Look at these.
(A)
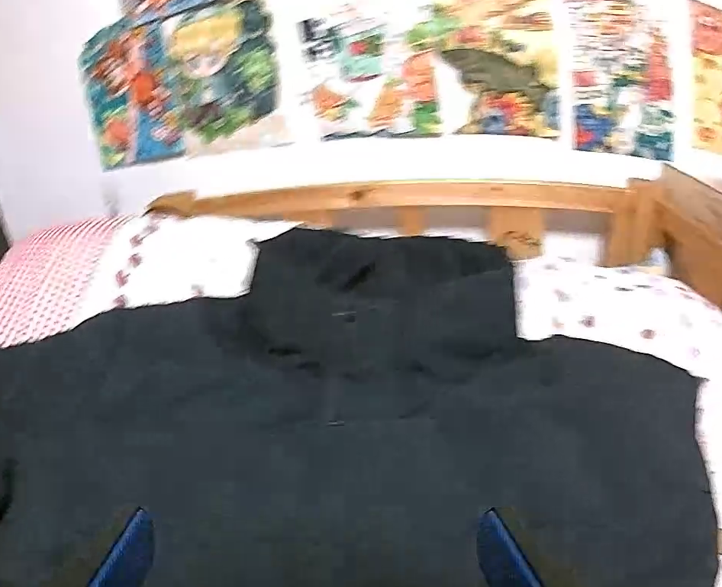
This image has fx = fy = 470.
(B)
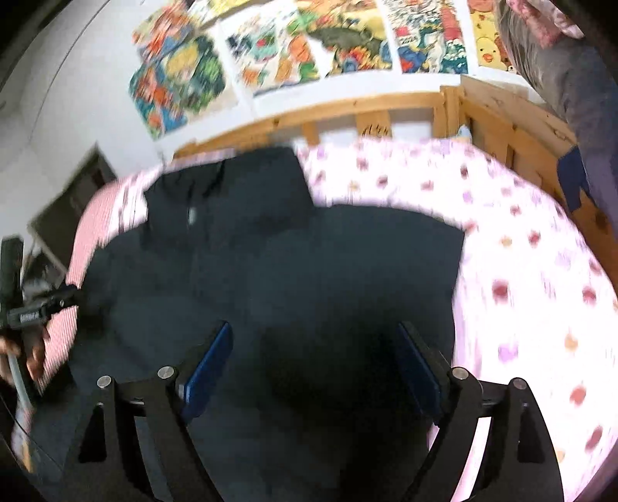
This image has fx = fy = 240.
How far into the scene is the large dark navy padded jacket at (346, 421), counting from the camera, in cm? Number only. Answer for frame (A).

31.5

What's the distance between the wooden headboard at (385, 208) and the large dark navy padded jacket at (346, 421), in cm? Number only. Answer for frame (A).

74.4

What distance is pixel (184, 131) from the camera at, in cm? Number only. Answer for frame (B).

82.3

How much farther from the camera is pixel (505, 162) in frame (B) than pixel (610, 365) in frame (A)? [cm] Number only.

6.2

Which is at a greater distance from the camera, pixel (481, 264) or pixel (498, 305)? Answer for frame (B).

pixel (481, 264)

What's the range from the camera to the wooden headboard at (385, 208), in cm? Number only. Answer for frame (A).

100.5

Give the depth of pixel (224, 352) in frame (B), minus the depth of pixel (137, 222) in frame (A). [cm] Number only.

-42.2

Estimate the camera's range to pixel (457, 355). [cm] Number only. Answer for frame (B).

15.6

